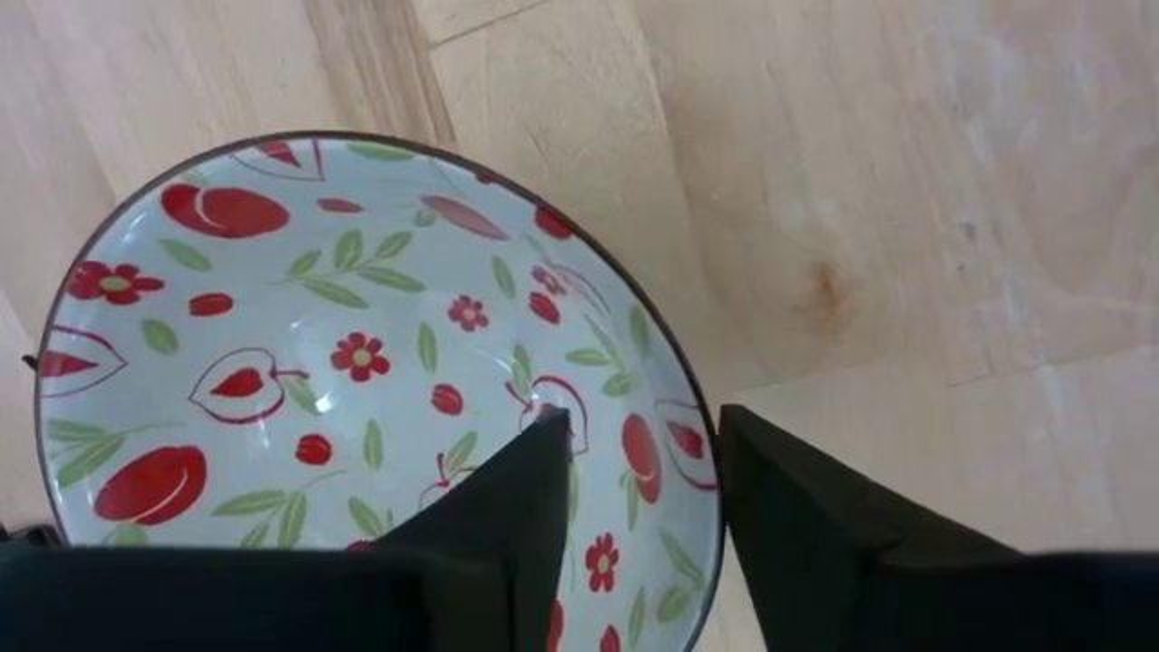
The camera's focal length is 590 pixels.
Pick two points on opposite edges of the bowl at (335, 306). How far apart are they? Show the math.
Real span: about 10.0 cm
Opposite edges: (55, 302), (708, 444)
Span in pixels = sqrt((708 - 55)^2 + (444 - 302)^2) = 668 px
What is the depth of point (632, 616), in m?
0.103
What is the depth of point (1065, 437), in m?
0.132
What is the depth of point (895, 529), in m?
0.061
